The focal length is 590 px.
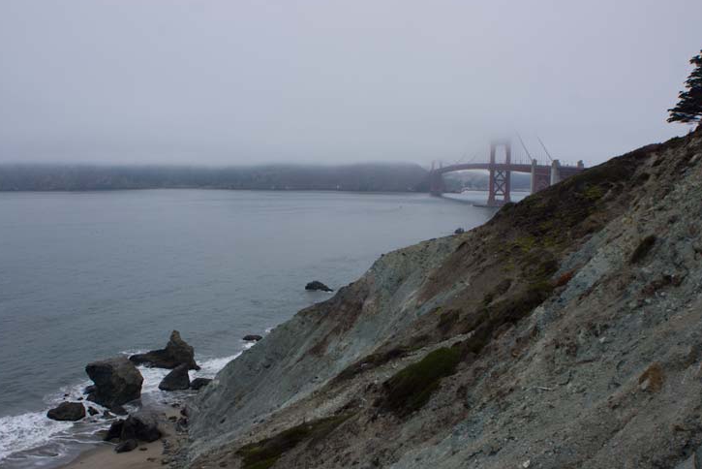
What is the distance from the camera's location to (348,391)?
992 inches

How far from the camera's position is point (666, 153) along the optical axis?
2995 centimetres

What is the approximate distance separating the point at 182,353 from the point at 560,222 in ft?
109

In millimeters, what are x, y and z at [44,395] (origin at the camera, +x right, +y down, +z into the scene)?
(-23460, 12332, 43847)

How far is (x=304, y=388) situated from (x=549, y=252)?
48.5 feet

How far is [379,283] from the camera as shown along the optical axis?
3993 centimetres

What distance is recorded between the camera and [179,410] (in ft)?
137

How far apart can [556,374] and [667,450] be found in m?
5.18

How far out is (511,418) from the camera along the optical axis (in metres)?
14.6

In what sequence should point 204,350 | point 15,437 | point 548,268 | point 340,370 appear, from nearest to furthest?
point 548,268 → point 340,370 → point 15,437 → point 204,350

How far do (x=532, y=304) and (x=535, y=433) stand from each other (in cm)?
836

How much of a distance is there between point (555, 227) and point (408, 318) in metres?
9.35

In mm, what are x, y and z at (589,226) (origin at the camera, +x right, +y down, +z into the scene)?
(11669, -362, 29472)

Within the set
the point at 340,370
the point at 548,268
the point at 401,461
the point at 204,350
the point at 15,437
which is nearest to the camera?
the point at 401,461

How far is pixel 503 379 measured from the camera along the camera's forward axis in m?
16.9

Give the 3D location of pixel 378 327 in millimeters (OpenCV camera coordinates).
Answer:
(1629, 5638, 35662)

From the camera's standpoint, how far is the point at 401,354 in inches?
1033

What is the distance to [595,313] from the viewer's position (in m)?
16.6

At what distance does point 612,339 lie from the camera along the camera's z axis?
49.7 ft

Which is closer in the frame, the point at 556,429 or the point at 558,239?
the point at 556,429

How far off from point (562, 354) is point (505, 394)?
1.85m

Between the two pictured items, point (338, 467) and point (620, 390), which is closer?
point (620, 390)

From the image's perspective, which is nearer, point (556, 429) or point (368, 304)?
point (556, 429)
